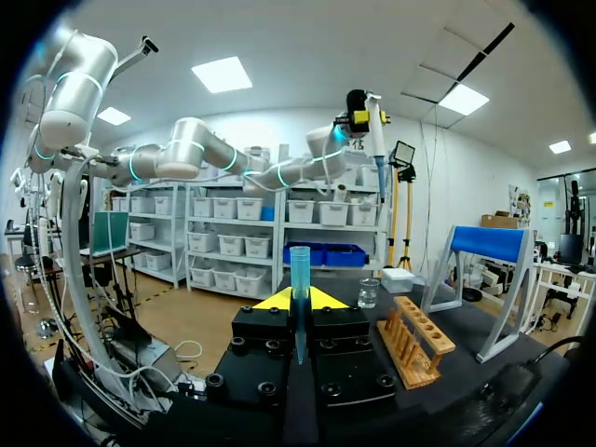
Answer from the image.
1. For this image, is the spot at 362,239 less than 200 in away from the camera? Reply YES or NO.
YES
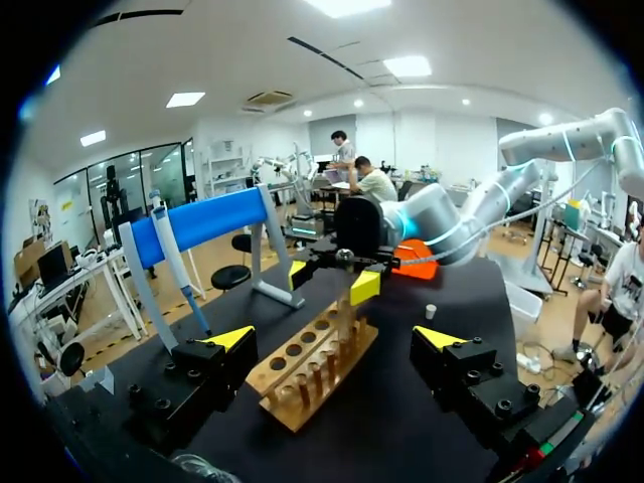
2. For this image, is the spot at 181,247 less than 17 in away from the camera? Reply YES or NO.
YES
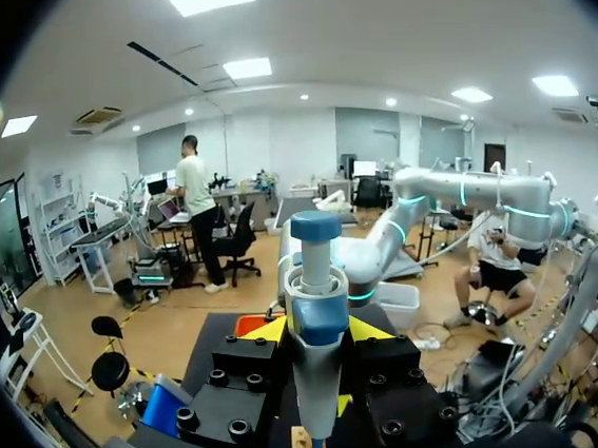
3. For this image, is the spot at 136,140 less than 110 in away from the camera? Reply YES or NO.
NO
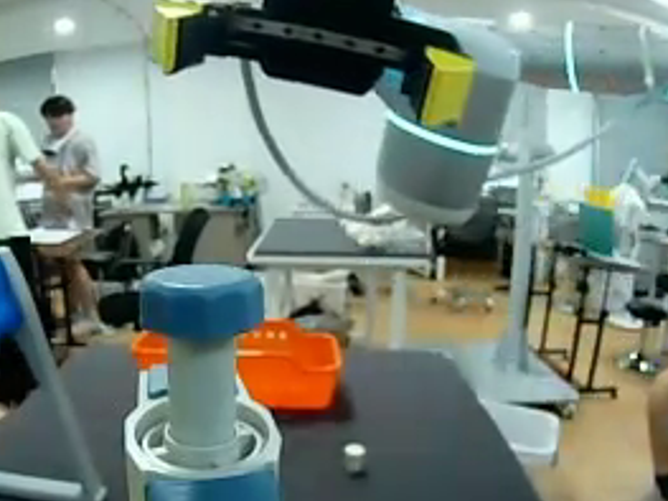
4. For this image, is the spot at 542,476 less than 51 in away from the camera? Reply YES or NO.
NO
